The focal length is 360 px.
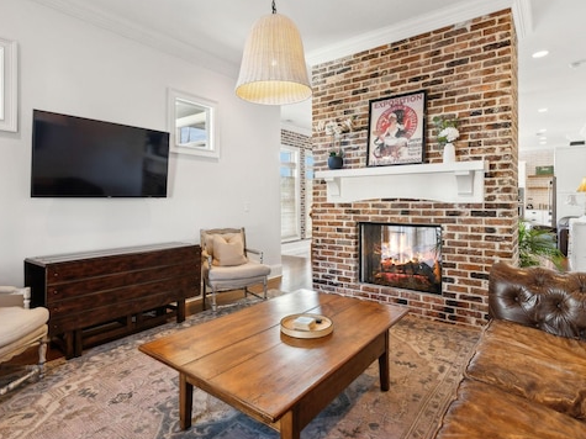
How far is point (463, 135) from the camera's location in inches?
134

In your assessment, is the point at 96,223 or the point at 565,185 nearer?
the point at 96,223

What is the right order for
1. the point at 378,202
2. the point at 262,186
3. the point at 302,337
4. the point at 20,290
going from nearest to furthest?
the point at 302,337, the point at 20,290, the point at 378,202, the point at 262,186

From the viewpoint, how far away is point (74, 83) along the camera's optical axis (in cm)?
305

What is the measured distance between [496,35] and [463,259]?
79.8 inches

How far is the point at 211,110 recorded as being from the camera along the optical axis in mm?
4313

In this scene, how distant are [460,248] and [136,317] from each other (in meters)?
3.15

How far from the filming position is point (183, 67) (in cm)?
394

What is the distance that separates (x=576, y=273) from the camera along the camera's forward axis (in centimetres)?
224

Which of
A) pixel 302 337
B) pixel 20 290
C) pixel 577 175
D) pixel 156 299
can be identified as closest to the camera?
pixel 302 337

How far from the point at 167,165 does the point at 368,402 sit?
9.31ft

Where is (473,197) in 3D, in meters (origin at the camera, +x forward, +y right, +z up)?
(3.32, 1.62, 0.20)

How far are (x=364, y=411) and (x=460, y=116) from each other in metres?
2.70

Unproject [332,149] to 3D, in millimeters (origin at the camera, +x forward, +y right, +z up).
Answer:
(4247, 459, 828)

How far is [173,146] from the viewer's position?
12.7 feet

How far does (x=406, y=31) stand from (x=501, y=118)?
4.24 ft

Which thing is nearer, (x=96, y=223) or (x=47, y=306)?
(x=47, y=306)

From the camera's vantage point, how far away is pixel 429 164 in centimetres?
342

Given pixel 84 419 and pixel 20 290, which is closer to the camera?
pixel 84 419

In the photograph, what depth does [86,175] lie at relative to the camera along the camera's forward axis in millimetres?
3052

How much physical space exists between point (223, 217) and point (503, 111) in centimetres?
314

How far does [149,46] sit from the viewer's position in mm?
3604

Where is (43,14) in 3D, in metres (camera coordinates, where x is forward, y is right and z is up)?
(2.84, -2.06, 1.70)
